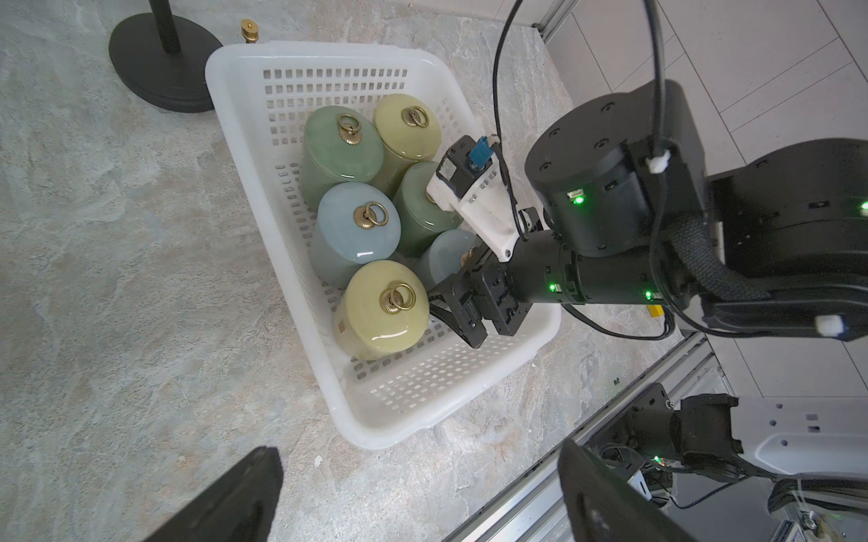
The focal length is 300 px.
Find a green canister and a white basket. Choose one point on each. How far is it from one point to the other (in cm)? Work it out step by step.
Green canister: pixel (342, 155), depth ≈ 29.9 cm
White basket: pixel (390, 396), depth ≈ 28.9 cm
Offset across the image ≈ 22.5 cm
Depth offset = 29.9 − 28.9 = 1.0 cm
Straight-line distance = √(offset across the image² + depth offset²) = √(22.5² + 1.0²) = 22.5 cm
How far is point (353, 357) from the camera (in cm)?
31.9
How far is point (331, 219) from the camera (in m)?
0.279
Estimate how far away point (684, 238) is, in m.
0.150
